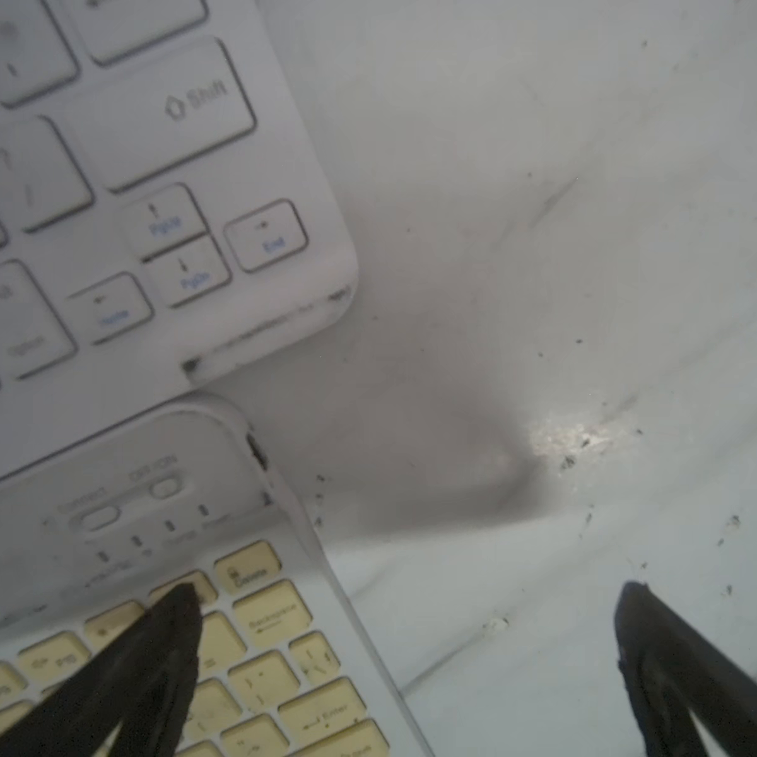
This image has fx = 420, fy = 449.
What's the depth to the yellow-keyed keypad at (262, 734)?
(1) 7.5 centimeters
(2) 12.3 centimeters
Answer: (2)
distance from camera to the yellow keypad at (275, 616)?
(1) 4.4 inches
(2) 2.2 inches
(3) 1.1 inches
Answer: (1)
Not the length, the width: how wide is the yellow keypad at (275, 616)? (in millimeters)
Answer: 17 millimeters
